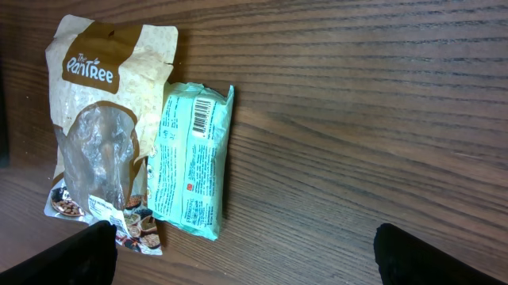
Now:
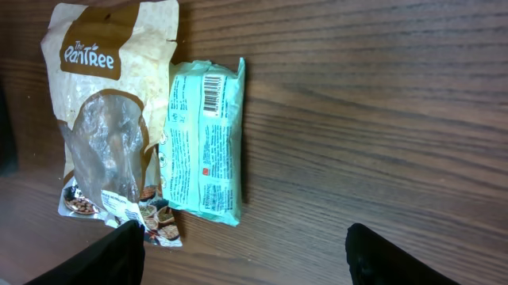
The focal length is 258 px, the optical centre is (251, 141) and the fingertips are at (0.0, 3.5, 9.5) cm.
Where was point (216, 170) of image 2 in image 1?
[199, 186]
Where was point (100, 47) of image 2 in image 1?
[101, 62]
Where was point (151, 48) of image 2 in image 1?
[148, 69]
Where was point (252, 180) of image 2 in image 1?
[233, 197]
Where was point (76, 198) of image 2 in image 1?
[63, 199]
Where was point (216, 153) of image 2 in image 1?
[200, 171]
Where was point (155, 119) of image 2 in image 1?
[147, 133]
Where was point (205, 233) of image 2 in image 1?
[185, 244]
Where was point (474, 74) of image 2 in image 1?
[434, 122]
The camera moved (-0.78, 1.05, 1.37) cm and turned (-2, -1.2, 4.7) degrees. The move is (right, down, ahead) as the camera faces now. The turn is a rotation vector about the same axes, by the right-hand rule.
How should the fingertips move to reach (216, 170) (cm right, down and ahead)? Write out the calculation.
Match in image 1: (199, 186)
Lens distortion: small, but the point shifts too little to triangulate reliably
Depth ≈ 19.1 cm
Right of the camera = (x - centre x) · depth / focal length = (216 - 251) · 19.1 / 258 = -2.6 cm
Down from the camera = (y - centre y) · depth / focal length = (170 - 141) · 19.1 / 258 = 2.1 cm
Offset = (right, down, depth) - fingertips = (-2.6, 2.1, 19.1) - (0.0, 3.5, 9.5) = (-2.6, -1.4, 9.6) cm
Between the fingers? no
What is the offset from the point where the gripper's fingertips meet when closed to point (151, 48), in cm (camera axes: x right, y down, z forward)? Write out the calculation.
Match in image 1: (148, 69)
Lens distortion: small
Corrected for the turn = (148, 69) rotated by (2, 1.2, -4.7) degrees = (147, 68)
Shift in y = 68 - 48 = 20 px
Pixels from centre = 68 - 141 = -73 px
Depth = (focal length · move down - pixels from centre · move ahead) / shift = (258 · 1.05 - (-73) · 1.37) / 20 = (270.9 - (-100.01)) / 20 = 370.91 / 20 = 18.5 cm
Right of the camera = (x - centre x) · depth / focal length = (151 - 251) · 18.5 / 258 = -7.2 cm
Down from the camera = (y - centre y) · depth / focal length = (48 - 141) · 18.5 / 258 = -6.7 cm
Offset = (right, down, depth) - fingertips = (-7.2, -6.7, 18.5) - (0.0, 3.5, 9.5) = (-7.2, -10.2, 9.0) cm
Between the fingers? no
